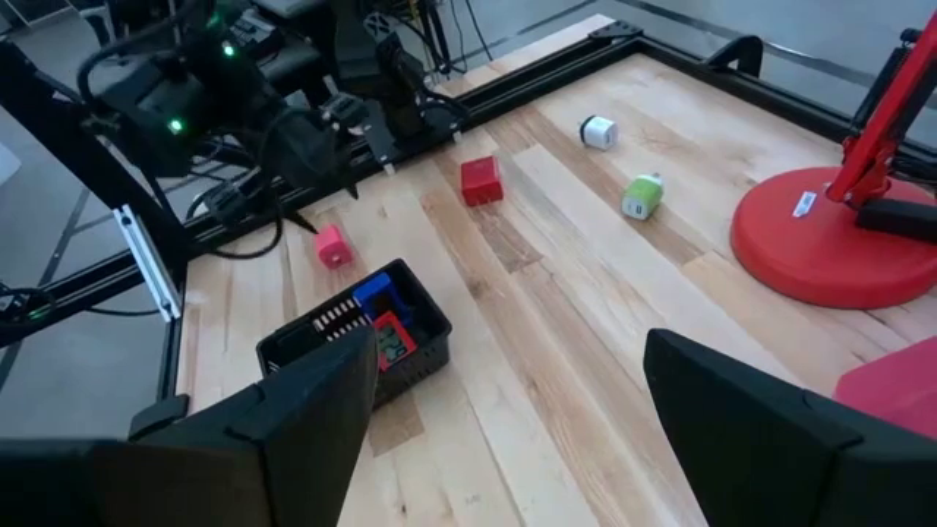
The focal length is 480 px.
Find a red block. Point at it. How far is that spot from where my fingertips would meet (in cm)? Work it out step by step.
Where the fingertips would meet: at (514, 347), depth ≈ 10.9 cm
Red block: at (483, 191), depth ≈ 55.5 cm
Ahead = object depth - fingertip depth = 55.5 - 10.9 = 44.6 cm
Right of the fingertips ≈ 0.8 cm
Down from the fingertips ≈ -10.6 cm
Total distance = √(ahead² + right² + down²) = √(44.6² + 0.8² + (-10.6)²) = 45.8 cm
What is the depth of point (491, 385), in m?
0.40
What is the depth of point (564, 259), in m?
0.47
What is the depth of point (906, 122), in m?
0.32
